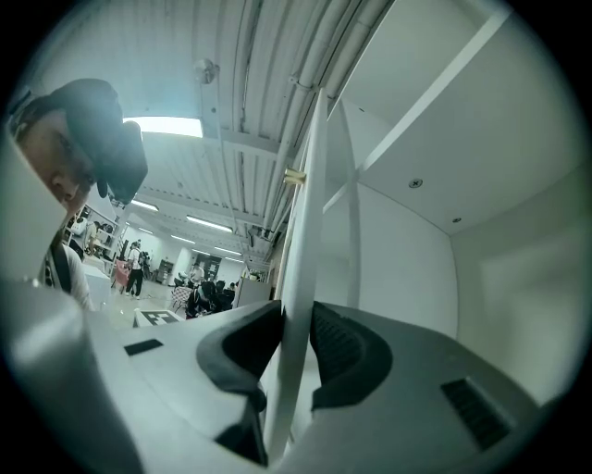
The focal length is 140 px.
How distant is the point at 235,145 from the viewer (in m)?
1.250

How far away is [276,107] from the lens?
1.030m

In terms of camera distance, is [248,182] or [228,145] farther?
[248,182]

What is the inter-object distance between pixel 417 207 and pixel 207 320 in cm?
23.8

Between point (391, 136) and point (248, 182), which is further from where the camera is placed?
point (248, 182)

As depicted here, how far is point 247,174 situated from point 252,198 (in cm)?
62.0

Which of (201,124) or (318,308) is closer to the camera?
(318,308)

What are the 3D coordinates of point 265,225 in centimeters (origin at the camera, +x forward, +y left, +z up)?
(245.7, 53.6, 17.0)

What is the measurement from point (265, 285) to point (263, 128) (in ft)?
7.093

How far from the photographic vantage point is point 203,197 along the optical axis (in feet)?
8.654

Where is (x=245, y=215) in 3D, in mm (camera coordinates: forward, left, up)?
(3021, 1132, 443)

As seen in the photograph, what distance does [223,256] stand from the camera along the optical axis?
407.9 cm

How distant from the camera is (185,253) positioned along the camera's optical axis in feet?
12.845

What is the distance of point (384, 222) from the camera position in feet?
0.419

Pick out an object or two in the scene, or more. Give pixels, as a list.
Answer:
- small brass fitting (294, 177)

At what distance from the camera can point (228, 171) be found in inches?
74.56

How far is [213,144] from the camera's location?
1237mm

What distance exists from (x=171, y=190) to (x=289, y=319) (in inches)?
151.52
